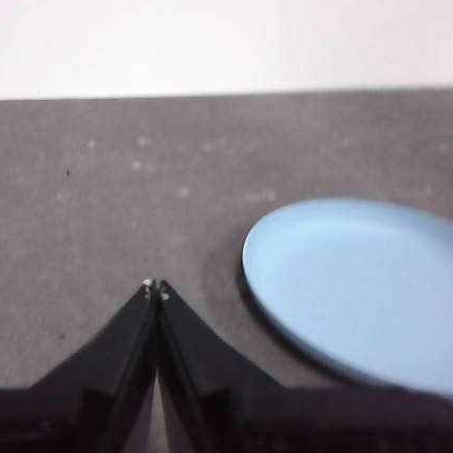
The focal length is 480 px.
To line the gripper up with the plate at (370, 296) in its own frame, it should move 6.0 inches right and 4.4 inches down.
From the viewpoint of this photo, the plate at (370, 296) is 13.5 inches away.
